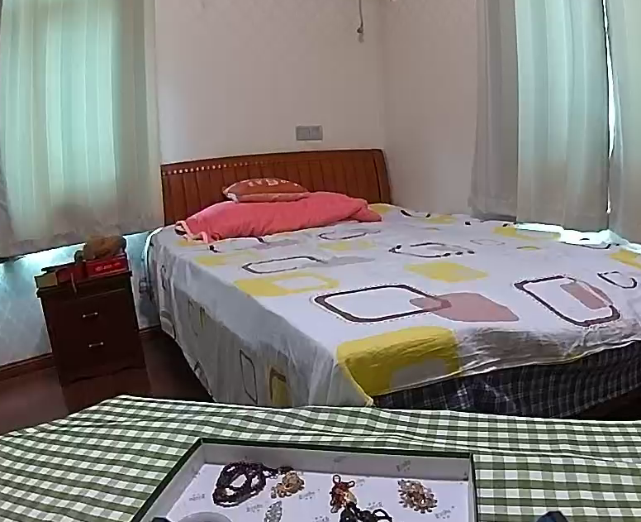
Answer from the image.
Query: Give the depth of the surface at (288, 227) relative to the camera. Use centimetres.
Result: 235.5 cm
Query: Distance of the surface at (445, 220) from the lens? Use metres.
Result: 2.458 m
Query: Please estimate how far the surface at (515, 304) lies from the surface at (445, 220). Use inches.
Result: 57.8 in
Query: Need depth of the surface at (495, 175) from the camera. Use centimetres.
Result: 223.7 cm
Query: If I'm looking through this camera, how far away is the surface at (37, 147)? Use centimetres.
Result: 223.4 cm
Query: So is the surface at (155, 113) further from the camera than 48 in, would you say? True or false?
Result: true
